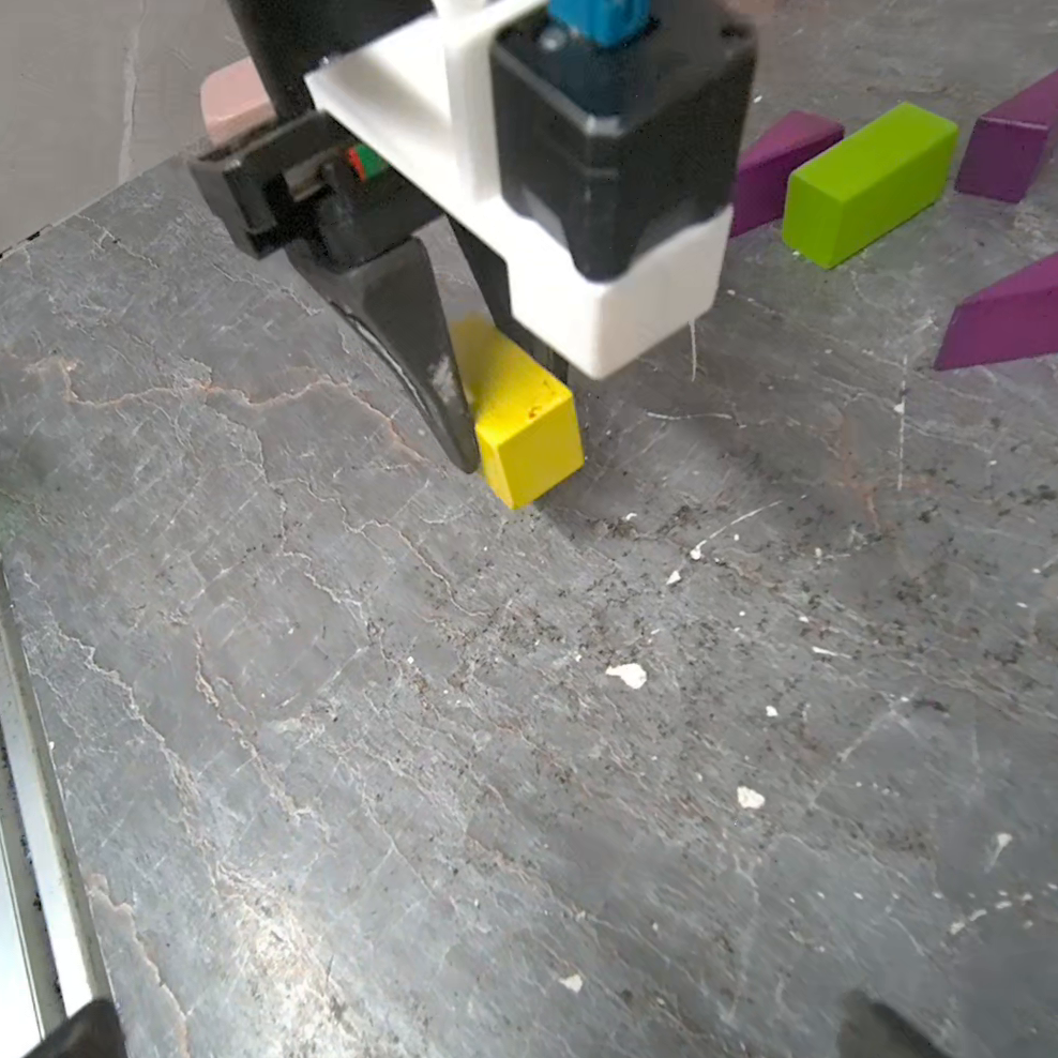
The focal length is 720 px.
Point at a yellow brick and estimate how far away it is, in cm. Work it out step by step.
Position in the image: (523, 404)
Edges: (473, 417), (571, 394)
Size in pixels = √((571 − 473)² + (417 − 394)²) = 101 px
Physical size ≈ 3.1 cm
Distance = focal length × physical size ÷ size in pixels = 720 × 3.1 ÷ 101 = 22.1 cm
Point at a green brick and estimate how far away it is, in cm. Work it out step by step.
Position in the image: (872, 181)
Edges: (842, 140), (897, 225)
Size in pixels = √((897 − 842)² + (225 − 140)²) = 101 px
Physical size ≈ 4.0 cm
Distance = focal length × physical size ÷ size in pixels = 720 × 4.0 ÷ 101 = 28.5 cm
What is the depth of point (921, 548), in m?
0.239
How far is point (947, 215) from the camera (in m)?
0.308
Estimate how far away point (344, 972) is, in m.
0.215
